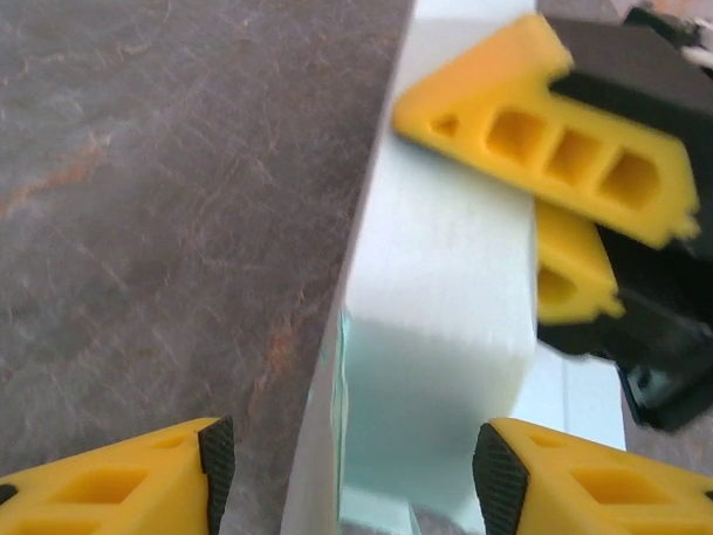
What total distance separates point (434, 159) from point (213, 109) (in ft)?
0.446

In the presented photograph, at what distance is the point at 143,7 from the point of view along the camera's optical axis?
20.4cm

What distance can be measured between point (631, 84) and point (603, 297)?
0.045 metres

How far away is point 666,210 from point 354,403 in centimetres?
7.3

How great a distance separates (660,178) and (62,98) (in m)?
0.194

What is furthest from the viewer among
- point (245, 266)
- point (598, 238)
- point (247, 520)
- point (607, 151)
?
point (245, 266)

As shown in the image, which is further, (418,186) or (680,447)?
(680,447)

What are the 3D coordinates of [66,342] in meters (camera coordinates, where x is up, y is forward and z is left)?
(-0.024, 0.144, 0.093)

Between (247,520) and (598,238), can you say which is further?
(247,520)

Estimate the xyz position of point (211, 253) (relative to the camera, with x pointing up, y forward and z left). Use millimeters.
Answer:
(5, 179, 57)

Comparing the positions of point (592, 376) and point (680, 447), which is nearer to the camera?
point (592, 376)

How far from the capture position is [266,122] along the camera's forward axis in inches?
8.50

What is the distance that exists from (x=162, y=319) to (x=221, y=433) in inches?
3.45

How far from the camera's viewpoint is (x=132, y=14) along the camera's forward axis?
0.656 ft

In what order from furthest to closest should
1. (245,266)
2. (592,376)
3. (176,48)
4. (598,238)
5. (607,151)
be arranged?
1. (592,376)
2. (176,48)
3. (245,266)
4. (598,238)
5. (607,151)

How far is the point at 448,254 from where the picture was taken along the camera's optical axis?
0.300ft

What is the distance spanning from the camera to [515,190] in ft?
0.344

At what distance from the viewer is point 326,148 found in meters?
0.229

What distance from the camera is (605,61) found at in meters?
0.088

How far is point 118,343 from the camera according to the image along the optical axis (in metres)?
0.152

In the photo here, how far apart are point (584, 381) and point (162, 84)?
26.2 cm

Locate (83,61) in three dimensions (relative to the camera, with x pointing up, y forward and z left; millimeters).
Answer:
(82, 181, 109)

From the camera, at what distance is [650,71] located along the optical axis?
0.088 meters
